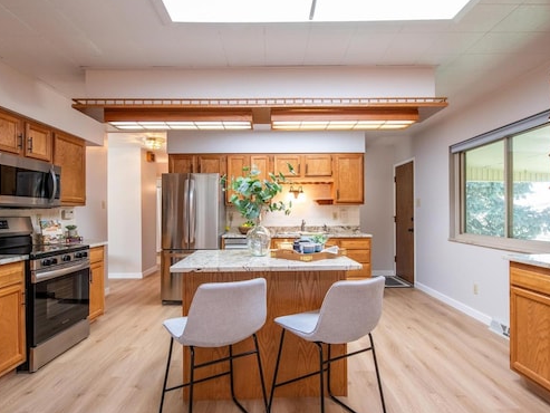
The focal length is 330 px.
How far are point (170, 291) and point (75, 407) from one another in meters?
2.33

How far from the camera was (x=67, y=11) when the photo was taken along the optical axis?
6.96ft

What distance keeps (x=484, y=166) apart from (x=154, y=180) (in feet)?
18.4

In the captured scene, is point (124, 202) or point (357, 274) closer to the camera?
point (357, 274)

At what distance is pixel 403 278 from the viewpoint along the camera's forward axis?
18.9 feet

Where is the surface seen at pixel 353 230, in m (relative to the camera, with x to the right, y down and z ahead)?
(1.23, 0.38, 5.27)

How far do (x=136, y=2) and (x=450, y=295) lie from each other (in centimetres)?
450

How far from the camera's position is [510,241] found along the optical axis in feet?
11.0

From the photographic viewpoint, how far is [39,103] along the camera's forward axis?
10.2 feet

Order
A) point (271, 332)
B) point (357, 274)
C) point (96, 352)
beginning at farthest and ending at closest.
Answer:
1. point (357, 274)
2. point (96, 352)
3. point (271, 332)

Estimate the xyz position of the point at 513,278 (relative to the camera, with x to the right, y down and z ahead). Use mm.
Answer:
(1654, 501, 2329)

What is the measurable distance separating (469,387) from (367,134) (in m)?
3.83

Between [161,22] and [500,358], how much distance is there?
3.60m

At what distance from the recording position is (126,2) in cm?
204

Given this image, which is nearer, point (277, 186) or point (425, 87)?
point (277, 186)

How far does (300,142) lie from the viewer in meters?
5.02

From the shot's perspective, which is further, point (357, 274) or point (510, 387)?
point (357, 274)

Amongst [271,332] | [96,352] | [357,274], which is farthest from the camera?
[357,274]

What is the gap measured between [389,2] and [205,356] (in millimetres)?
2492

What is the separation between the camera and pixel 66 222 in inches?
160

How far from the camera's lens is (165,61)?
2782mm

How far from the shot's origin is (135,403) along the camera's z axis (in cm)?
208

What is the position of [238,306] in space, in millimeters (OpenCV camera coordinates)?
(-183, 495, 1634)
